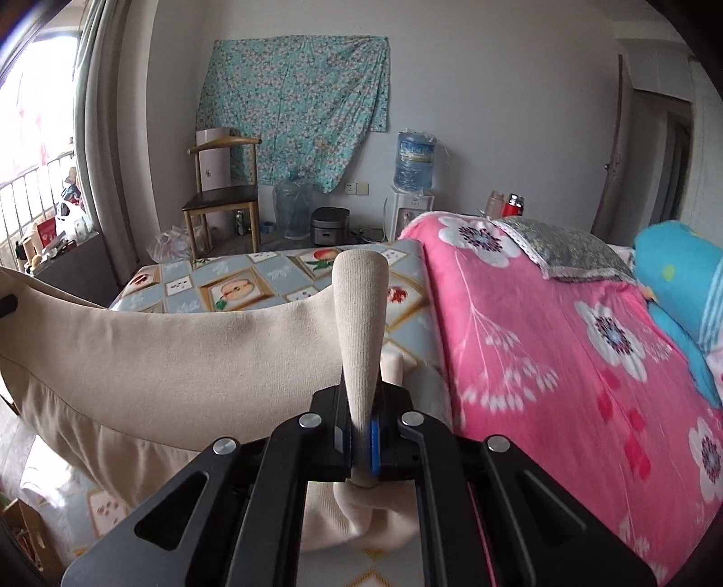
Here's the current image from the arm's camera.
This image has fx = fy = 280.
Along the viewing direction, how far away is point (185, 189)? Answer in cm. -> 152.3 cm.
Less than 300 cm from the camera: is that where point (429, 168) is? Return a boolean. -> True
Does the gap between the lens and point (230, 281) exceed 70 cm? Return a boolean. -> False
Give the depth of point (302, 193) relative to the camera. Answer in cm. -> 169.2 cm.
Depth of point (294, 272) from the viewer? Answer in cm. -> 56.5 cm.
